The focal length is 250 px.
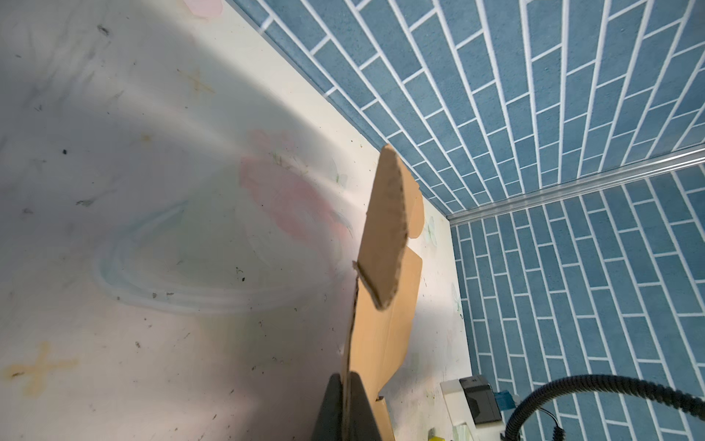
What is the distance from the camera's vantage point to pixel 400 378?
1.299 ft

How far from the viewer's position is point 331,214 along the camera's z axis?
0.339 m

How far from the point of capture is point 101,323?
5.78 inches

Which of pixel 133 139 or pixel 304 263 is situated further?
pixel 304 263

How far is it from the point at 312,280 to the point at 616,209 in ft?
2.727

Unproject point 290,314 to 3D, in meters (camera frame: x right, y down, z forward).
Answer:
(-0.053, 0.071, 0.254)

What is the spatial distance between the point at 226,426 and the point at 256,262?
0.122m

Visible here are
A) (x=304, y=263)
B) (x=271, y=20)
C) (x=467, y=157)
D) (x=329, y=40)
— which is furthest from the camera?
(x=467, y=157)

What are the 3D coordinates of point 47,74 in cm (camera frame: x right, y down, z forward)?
(-17.9, -9.6, 15.1)

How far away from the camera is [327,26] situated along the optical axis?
330mm

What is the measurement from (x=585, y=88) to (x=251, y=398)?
636 mm

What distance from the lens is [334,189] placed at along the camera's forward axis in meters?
0.356

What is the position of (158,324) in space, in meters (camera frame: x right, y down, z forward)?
(-0.126, 0.053, 0.168)

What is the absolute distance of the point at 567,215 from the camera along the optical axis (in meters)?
0.699

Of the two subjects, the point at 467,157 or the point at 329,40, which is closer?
the point at 329,40

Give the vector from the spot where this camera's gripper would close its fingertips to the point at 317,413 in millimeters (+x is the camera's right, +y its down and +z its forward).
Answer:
(-26, 114, 160)

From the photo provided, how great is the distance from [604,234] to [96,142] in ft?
3.194

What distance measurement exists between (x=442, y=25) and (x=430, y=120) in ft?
0.532

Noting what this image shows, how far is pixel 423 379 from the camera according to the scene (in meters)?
0.455

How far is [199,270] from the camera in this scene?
0.641ft

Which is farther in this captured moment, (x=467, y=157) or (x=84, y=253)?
(x=467, y=157)

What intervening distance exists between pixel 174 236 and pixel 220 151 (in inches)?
3.35

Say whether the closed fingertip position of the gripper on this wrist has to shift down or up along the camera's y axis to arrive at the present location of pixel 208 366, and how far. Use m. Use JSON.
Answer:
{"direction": "down", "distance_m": 0.037}

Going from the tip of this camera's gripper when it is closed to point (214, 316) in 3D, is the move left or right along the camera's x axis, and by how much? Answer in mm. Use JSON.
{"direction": "left", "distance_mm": 101}

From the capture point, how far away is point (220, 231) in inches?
8.43

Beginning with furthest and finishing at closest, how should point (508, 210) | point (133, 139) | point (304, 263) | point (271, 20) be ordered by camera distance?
point (508, 210), point (271, 20), point (304, 263), point (133, 139)

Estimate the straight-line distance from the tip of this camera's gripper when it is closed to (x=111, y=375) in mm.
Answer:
147
